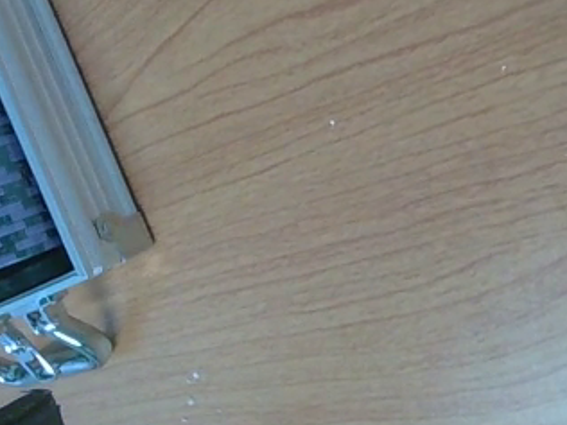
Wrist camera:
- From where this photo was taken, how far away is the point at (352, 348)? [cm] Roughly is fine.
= 23
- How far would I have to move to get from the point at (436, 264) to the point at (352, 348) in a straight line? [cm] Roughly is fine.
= 5
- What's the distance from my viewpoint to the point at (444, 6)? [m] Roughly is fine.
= 0.18
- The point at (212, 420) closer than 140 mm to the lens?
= no
